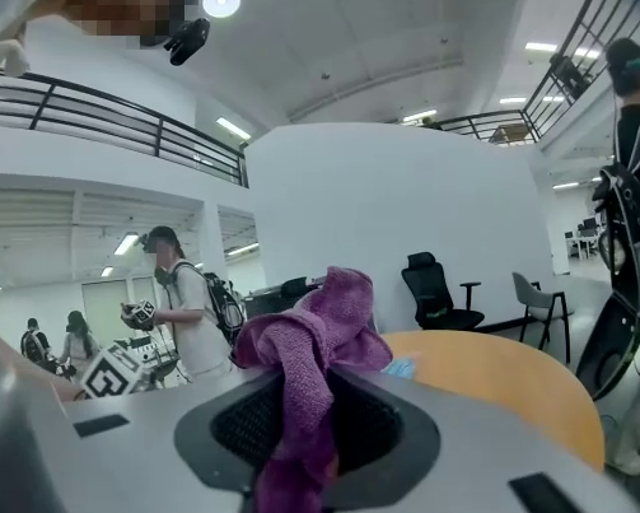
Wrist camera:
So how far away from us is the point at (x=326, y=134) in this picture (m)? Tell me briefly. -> Looks like 2.54 metres.
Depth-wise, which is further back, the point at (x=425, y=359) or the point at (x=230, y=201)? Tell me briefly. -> The farther one is the point at (x=230, y=201).
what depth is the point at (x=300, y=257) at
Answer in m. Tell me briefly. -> That's 2.69 metres.
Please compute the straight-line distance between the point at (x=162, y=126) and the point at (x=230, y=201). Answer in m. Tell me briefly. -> About 1.47 metres.
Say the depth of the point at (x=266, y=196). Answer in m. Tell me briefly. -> Roughly 2.93 metres from the viewpoint.
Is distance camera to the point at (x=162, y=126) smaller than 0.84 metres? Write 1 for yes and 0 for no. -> 0
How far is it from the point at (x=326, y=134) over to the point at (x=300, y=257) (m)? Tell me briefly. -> I get 1.83 metres.
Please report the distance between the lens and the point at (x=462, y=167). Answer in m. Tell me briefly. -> I'd say 1.93 metres.
